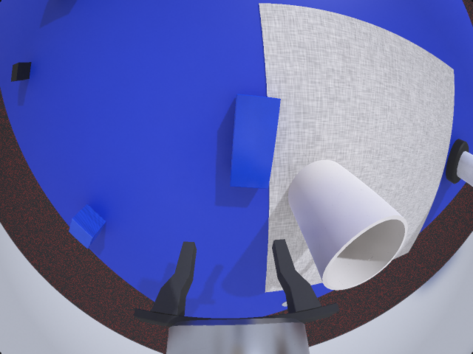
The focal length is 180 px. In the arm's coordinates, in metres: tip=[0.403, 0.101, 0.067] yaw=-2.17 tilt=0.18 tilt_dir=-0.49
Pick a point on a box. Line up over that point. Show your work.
Box: pixel (253, 140)
Going straight down, the gripper lands at: (234, 197)
Error right in the image: about 0.017 m
Error up in the image: about 0.067 m
Image right, in the arm's axes = (cos(yaw), sin(yaw)) = (cos(-2.17), sin(-2.17)) = (-0.564, -0.826)
Image up, in the arm's axes = (-sin(yaw), cos(yaw)) = (0.826, -0.564)
Move = error right * image right + error up * image up = 0.017 * (-0.564, -0.826) + 0.067 * (0.826, -0.564) = (0.046, -0.052) m
Goal = tip + move = (0.403, 0.101) + (0.046, -0.052) = (0.449, 0.049) m
Length of the move = sqrt(0.046^2 + (-0.052)^2) = 0.069 m
Lined up already (within 0.02 m)? 0.069 >= 0.02, so no
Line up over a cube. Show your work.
Cube: pixel (86, 226)
Going straight down, the gripper lands at: (234, 197)
Error right in the image: about -0.195 m
Error up in the image: about -0.030 m
Image right, in the arm's axes = (cos(yaw), sin(yaw)) = (cos(-2.17), sin(-2.17)) = (-0.564, -0.826)
Image up, in the arm's axes = (-sin(yaw), cos(yaw)) = (0.826, -0.564)
Move = error right * image right + error up * image up = -0.195 * (-0.564, -0.826) + (-0.030) * (0.826, -0.564) = (0.085, 0.178) m
Goal = tip + move = (0.403, 0.101) + (0.085, 0.178) = (0.488, 0.279) m
Length of the move = sqrt(0.085^2 + 0.178^2) = 0.197 m
Lined up already (within 0.02 m)? 0.197 >= 0.02, so no
